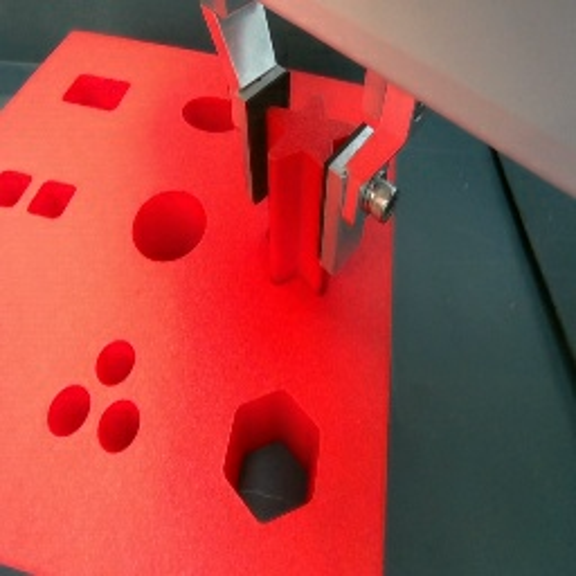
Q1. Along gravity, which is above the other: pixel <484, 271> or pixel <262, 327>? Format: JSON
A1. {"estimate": "pixel <262, 327>"}

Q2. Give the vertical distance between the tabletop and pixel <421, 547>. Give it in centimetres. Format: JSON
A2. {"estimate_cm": 0.0}

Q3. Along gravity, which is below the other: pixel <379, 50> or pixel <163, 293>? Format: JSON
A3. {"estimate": "pixel <163, 293>"}

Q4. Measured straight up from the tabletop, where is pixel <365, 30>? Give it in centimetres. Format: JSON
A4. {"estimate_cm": 14.1}

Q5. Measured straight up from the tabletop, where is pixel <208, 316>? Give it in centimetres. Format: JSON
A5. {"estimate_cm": 4.9}

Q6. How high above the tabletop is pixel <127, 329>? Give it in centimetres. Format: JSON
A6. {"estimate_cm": 4.9}

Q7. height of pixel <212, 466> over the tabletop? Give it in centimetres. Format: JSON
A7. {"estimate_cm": 4.8}

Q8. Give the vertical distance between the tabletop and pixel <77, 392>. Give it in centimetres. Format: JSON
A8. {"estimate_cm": 4.6}

